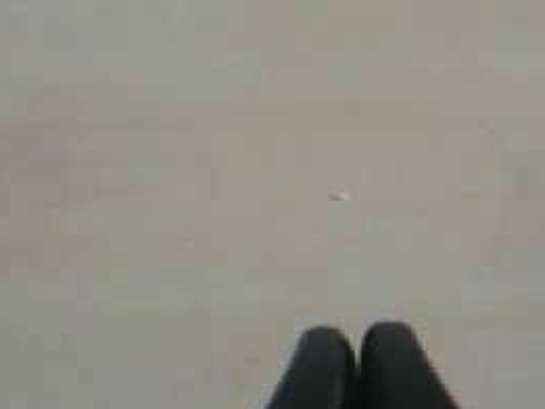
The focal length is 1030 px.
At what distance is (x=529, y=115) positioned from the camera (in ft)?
1.564

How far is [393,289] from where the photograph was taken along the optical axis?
0.390m

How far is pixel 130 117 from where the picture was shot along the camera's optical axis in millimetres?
483

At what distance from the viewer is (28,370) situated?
365 mm

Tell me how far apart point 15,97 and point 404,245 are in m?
0.207

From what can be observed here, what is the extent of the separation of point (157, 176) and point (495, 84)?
174mm

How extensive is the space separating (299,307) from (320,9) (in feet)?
0.759

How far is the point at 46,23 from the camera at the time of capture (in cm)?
55.5

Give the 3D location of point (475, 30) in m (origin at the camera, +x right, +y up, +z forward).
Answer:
(0.109, 0.093, 0.541)

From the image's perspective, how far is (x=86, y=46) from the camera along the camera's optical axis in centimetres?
53.5

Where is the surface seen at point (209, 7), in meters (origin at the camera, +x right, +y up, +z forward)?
(-0.035, 0.109, 0.567)

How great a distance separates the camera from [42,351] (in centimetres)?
37.2

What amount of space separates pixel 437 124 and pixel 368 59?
65 mm

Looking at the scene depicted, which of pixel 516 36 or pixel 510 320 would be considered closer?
pixel 510 320

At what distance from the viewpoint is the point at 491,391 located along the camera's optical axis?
350 mm

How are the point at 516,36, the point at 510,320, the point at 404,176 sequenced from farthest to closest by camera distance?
1. the point at 516,36
2. the point at 404,176
3. the point at 510,320

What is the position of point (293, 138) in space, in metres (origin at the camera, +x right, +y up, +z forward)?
(0.009, 0.030, 0.468)

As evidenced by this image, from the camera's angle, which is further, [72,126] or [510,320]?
[72,126]

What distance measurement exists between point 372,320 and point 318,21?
0.225 meters

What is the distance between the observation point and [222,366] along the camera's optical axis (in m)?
0.364

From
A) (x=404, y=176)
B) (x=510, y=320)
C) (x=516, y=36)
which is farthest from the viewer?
(x=516, y=36)

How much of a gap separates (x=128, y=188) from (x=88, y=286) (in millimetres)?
59
